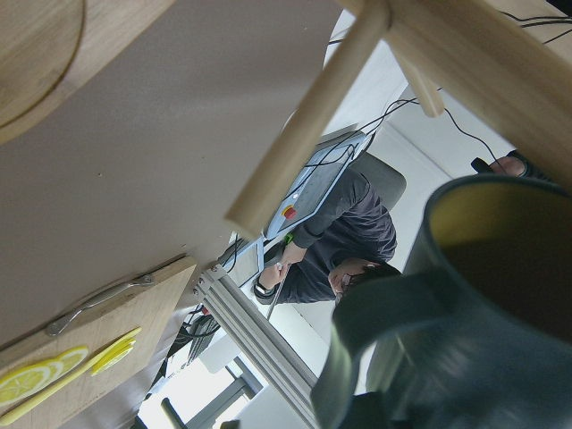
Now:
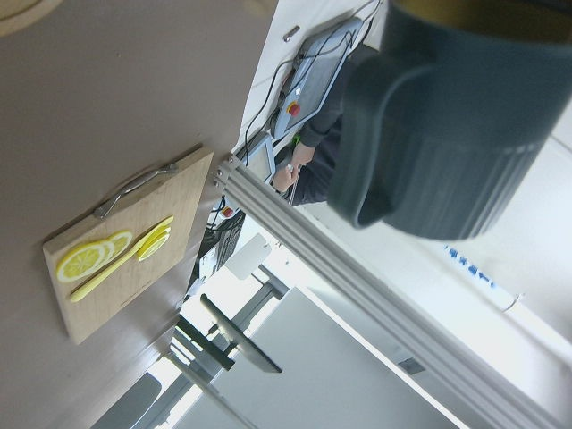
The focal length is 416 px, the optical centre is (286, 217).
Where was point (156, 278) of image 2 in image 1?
[113, 388]
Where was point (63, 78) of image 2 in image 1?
[27, 197]
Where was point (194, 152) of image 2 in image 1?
[175, 262]
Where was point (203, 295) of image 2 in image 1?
[165, 399]
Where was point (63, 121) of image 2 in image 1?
[21, 239]
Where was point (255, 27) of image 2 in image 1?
[258, 147]
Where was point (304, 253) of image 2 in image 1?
[282, 384]
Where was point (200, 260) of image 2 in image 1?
[169, 359]
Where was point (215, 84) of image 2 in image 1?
[208, 199]
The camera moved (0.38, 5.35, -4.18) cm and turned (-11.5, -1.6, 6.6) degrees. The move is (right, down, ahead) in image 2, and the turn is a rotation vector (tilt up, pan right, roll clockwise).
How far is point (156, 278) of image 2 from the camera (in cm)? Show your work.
Match in image 1: (113, 388)
Lens distortion: small
With the camera's turn undone = (113, 388) rotated by (11.5, 1.6, -6.6) degrees = (151, 312)
Parallax in y = 312 − 278 = 34 px
Pixels from centre = 312 − 217 = 95 px
Depth = (focal length × move down − pixels from centre × move ahead) / parallax = (416 × 5.35 − 95 × (-4.18)) / 34 = (2225.6 − (-397.1)) / 34 = 2622.7 / 34 = 77.1 cm
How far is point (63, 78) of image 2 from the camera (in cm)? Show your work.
Match in image 1: (27, 197)
Lens distortion: small
With the camera's turn undone = (27, 197) rotated by (11.5, 1.6, -6.6) degrees = (32, 143)
Parallax in y = 143 − 78 = 65 px
Pixels from centre = 143 − 217 = -74 px
Depth = (focal length × move down − pixels from centre × move ahead) / parallax = (416 × 5.35 − (-74) × (-4.18)) / 65 = (2225.6 − 309.32) / 65 = 1916.28 / 65 = 29.5 cm
